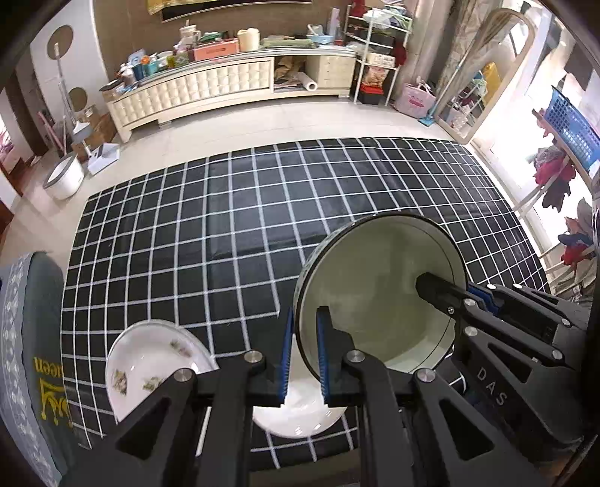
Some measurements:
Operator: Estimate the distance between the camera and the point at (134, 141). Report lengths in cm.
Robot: It's 116.3 cm away.
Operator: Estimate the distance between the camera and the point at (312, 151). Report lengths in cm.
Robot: It's 47.3 cm away.
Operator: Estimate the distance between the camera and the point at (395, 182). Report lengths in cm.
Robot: It's 44.9 cm away.
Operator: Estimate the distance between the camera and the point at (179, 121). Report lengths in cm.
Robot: It's 125.1 cm away.
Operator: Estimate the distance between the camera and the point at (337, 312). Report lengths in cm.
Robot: It's 14.8 cm away.
